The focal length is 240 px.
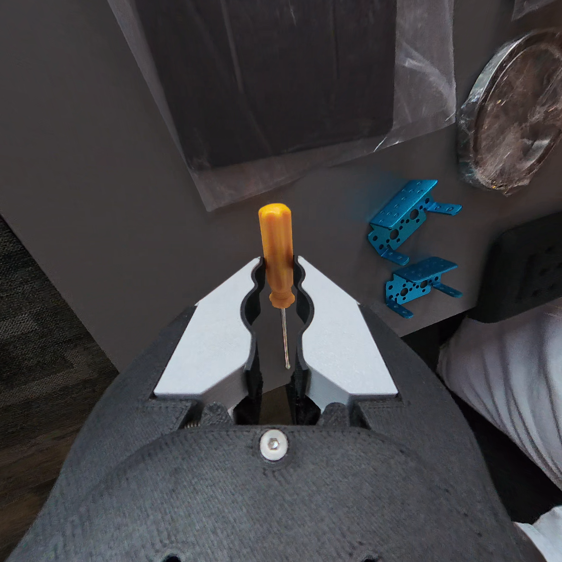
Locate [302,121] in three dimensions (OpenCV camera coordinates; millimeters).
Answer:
(12, -92, 136)

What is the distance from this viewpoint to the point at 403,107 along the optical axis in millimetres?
147

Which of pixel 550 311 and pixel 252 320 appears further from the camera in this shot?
pixel 550 311

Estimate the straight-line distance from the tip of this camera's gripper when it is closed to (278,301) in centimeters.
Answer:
2.8

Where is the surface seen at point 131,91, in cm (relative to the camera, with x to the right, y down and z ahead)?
(-7.0, -8.9, 11.1)

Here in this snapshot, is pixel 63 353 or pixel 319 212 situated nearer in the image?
pixel 319 212

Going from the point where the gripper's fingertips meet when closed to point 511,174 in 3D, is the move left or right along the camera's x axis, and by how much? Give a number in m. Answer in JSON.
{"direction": "right", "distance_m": 0.180}

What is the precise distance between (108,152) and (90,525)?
0.142 meters

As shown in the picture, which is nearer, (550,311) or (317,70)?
(317,70)

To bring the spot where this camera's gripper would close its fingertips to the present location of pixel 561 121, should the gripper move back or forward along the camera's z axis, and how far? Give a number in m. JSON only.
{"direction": "forward", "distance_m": 0.025}

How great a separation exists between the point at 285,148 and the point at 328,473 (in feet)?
0.489

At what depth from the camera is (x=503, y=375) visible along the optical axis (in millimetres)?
351

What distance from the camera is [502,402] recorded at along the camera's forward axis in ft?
1.149

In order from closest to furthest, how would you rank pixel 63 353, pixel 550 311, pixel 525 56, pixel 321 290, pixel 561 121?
pixel 321 290, pixel 525 56, pixel 561 121, pixel 550 311, pixel 63 353

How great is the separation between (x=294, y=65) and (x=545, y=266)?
0.918 feet

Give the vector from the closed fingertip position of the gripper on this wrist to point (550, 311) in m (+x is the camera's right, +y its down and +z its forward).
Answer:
(0.373, 0.056, 0.173)

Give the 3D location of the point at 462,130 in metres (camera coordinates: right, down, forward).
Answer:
(0.126, -0.104, 0.163)

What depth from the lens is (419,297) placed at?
22.3 cm

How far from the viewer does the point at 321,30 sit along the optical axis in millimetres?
122

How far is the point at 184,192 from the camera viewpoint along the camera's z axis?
13.4cm

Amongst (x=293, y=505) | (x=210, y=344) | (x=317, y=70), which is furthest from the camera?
(x=317, y=70)

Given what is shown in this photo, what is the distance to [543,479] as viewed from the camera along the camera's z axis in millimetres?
345

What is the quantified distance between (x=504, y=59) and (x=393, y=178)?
0.293ft

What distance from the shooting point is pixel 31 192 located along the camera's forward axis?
11.6 centimetres

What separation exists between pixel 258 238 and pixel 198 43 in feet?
0.324

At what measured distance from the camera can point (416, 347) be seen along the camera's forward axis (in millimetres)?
397

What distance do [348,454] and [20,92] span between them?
0.180 meters
